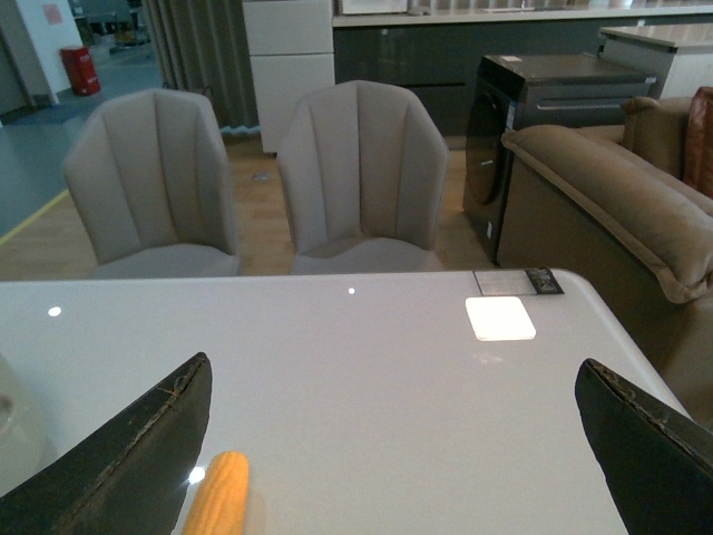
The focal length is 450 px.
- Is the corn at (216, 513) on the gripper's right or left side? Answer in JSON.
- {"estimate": "left"}
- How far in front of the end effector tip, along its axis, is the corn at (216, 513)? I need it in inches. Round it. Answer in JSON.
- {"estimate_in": 6}
